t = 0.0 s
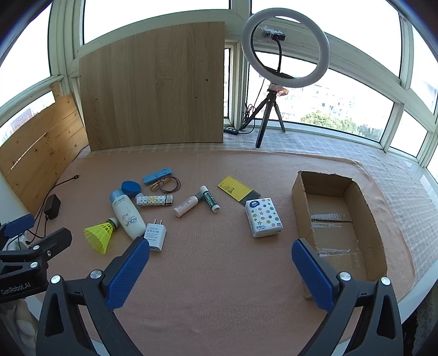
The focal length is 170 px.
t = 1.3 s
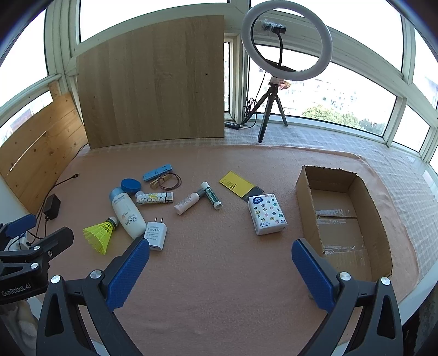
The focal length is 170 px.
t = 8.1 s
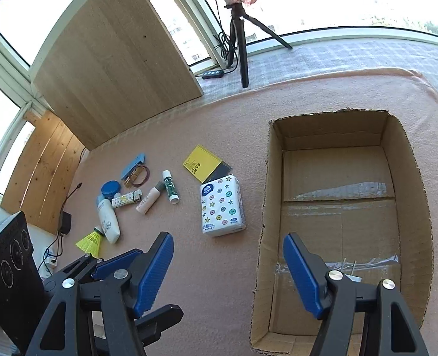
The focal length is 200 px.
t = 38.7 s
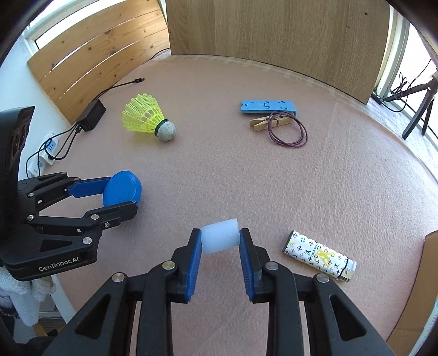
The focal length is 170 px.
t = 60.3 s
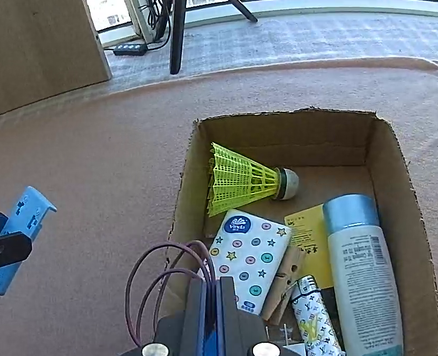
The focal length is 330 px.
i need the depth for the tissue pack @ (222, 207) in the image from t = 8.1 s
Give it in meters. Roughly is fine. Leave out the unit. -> 0.25
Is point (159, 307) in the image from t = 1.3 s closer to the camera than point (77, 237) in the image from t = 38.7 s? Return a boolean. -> False
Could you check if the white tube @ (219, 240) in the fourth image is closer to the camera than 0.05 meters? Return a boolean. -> False
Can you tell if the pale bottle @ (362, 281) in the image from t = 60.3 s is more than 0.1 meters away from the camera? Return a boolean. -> True
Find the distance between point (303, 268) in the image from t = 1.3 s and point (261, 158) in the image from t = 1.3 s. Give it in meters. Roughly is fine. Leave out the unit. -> 0.39
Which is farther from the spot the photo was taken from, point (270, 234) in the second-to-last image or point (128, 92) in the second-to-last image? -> point (128, 92) in the second-to-last image
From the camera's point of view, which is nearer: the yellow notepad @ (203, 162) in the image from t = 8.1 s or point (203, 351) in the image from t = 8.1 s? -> point (203, 351) in the image from t = 8.1 s
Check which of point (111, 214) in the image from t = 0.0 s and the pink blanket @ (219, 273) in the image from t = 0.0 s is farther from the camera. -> point (111, 214) in the image from t = 0.0 s
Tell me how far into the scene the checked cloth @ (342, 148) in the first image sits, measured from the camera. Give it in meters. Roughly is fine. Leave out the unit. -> 0.57
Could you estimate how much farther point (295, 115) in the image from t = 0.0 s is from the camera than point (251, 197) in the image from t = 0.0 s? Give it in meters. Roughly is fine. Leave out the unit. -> 0.25
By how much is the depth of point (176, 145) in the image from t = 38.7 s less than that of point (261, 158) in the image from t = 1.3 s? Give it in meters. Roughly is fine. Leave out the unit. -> 0.24
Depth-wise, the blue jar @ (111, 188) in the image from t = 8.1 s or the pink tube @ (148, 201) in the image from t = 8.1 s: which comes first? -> pink tube
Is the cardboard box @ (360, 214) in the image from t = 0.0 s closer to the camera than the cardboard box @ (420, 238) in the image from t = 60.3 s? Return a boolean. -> False
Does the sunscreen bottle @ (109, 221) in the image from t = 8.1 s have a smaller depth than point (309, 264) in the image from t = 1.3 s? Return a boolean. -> False
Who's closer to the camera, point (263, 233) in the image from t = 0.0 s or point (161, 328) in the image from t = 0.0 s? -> point (161, 328) in the image from t = 0.0 s
